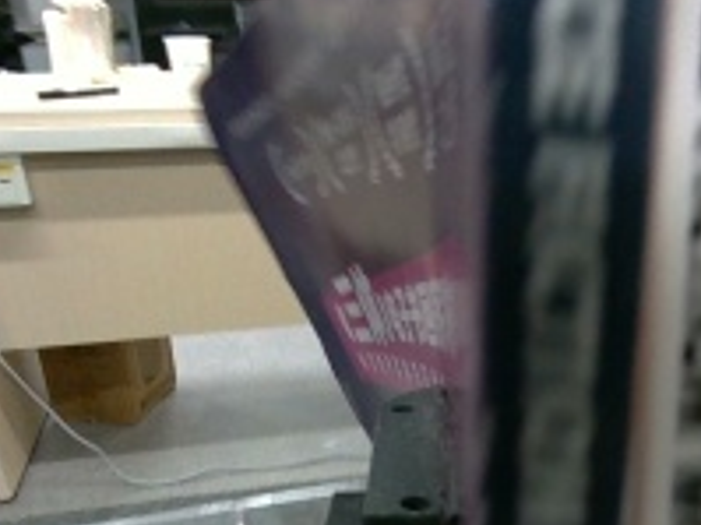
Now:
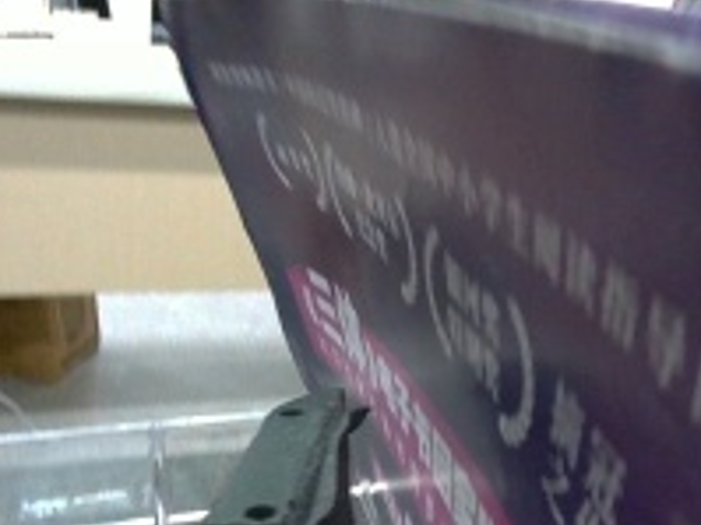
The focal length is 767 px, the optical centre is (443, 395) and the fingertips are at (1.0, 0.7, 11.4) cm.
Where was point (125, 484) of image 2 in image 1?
out of view
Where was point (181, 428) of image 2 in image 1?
[255, 506]
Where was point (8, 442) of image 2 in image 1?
out of view
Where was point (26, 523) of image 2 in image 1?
out of view
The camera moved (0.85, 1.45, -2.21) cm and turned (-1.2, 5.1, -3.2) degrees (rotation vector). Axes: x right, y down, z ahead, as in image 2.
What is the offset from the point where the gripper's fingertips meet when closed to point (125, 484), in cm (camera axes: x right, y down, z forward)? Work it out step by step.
In image 1: out of view, so can't triangulate
Depth ≈ 25.1 cm
Right of the camera = (x - centre x) * depth / focal length = (125 - 443) * 25.1 / 767 = -10.4 cm
Down from the camera = (y - centre y) * depth / focal length = (484 - 395) * 25.1 / 767 = 2.9 cm
Offset = (right, down, depth) - fingertips = (-10.4, 2.9, 25.1) - (1.0, 0.7, 11.4) = (-11.4, 2.2, 13.7) cm
Is that point where the fingertips would close? no
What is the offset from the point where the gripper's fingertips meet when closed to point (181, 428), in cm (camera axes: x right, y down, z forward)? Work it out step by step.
In image 1: (255, 506)
Lens distortion: small
Corrected for the turn = (255, 506) rotated by (1.2, -5.1, 3.2) degrees = (176, 480)
Disparity in y = 480 - 428 = 52 px
Pixels from centre = 480 - 395 = 85 px
Depth = (focal length * move down - pixels from centre * move ahead) / disparity = (767 * 1.45 - 85 * (-2.21)) / 52 = (1112.15 - (-187.85)) / 52 = 1300 / 52 = 25.0 cm
Right of the camera = (x - centre x) * depth / focal length = (181 - 443) * 25.0 / 767 = -8.5 cm
Down from the camera = (y - centre y) * depth / focal length = (428 - 395) * 25.0 / 767 = 1.1 cm
Offset = (right, down, depth) - fingertips = (-8.5, 1.1, 25.0) - (1.0, 0.7, 11.4) = (-9.5, 0.4, 13.6) cm
Is that point where the fingertips would close? no
